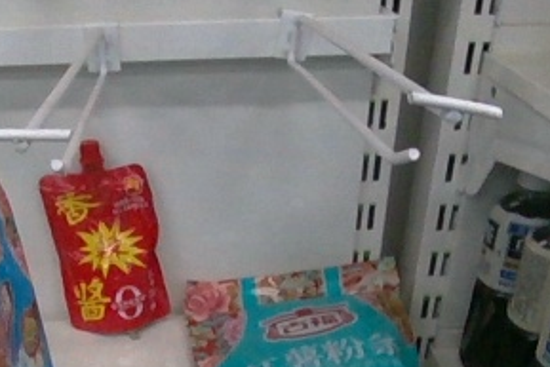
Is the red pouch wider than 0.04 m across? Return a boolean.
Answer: true
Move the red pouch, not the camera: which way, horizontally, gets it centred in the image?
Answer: right
